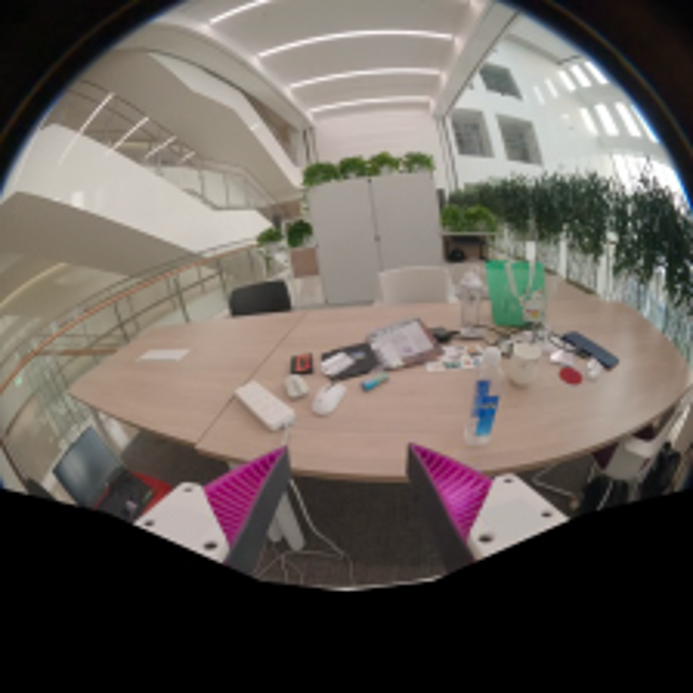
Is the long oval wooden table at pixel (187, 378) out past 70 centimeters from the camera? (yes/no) yes
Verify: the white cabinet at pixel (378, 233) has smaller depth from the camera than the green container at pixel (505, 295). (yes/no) no
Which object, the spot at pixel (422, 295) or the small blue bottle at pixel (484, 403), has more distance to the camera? the spot at pixel (422, 295)
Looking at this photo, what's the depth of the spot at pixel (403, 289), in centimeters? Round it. 143 centimeters
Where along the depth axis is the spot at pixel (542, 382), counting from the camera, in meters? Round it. 0.62 meters
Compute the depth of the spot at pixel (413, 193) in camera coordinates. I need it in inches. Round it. 109 inches
